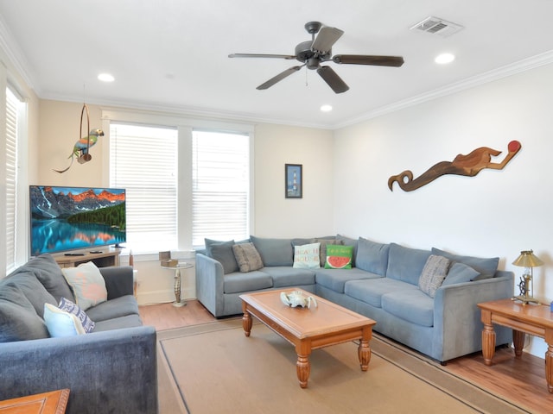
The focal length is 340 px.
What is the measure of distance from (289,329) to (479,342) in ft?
5.94

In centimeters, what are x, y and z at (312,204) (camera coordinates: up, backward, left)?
(4, -579, -60)

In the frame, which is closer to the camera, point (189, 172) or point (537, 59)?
point (537, 59)

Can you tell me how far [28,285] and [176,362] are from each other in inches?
53.5

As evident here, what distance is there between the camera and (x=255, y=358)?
3092 millimetres

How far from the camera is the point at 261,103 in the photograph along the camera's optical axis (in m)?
4.55

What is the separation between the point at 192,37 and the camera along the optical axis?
275 cm

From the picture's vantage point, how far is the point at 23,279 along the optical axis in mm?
2287

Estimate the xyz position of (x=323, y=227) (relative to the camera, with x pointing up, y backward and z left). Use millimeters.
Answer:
(-346, -5879, -803)

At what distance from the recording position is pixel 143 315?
4262mm

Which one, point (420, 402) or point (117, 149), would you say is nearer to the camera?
point (420, 402)

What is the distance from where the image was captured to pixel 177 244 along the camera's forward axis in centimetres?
487

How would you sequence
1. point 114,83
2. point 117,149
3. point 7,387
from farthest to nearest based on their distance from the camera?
point 117,149 → point 114,83 → point 7,387

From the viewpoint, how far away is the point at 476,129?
365 cm

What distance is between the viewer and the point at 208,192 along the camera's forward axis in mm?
5094

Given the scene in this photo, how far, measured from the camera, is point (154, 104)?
4.61 m

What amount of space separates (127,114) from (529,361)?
5.16 meters

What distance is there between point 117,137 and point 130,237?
134 centimetres

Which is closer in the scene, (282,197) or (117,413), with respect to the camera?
(117,413)

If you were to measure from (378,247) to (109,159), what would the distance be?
3740mm

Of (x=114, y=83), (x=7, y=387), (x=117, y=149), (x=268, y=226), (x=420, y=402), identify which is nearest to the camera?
(x=7, y=387)

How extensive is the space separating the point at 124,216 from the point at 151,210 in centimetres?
55

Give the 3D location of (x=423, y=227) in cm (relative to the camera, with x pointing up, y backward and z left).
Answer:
(-25, -426, -182)
